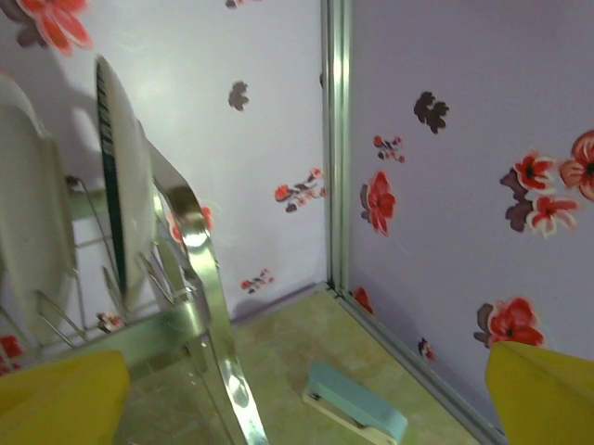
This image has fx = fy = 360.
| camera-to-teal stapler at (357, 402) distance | 48.6 cm. |
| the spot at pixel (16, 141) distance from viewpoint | 20.6 cm. |
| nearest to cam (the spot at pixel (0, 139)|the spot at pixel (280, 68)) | The spot at pixel (0, 139). |
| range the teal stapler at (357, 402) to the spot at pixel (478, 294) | 22.4 cm. |
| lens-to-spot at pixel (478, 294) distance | 50.2 cm. |
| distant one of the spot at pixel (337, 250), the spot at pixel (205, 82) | The spot at pixel (337, 250). |
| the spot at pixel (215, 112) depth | 53.6 cm. |
